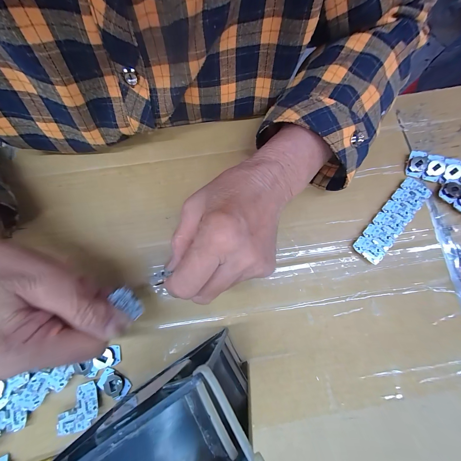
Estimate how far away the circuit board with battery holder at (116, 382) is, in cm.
18.6
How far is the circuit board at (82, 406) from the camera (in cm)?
18.2
